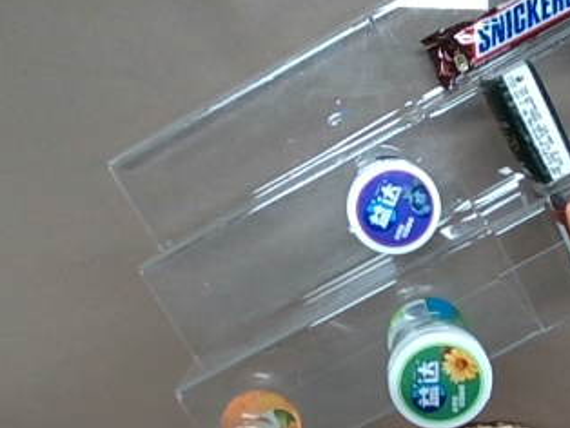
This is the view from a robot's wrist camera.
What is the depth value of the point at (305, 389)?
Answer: 20.6 inches
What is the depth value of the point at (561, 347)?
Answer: 22.3 inches
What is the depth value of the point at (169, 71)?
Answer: 22.7 inches
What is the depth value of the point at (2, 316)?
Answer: 24.5 inches
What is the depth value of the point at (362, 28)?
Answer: 21.7 inches
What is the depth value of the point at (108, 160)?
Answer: 23.2 inches
